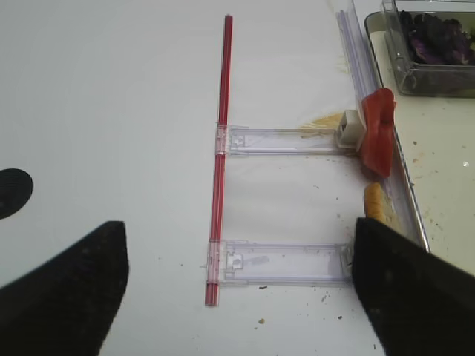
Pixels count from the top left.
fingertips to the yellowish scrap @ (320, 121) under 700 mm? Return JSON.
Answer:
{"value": true}
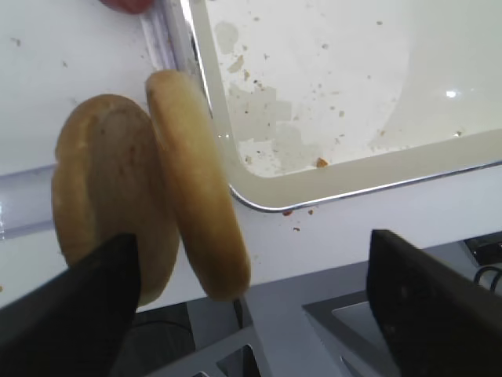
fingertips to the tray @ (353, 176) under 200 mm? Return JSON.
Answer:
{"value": true}
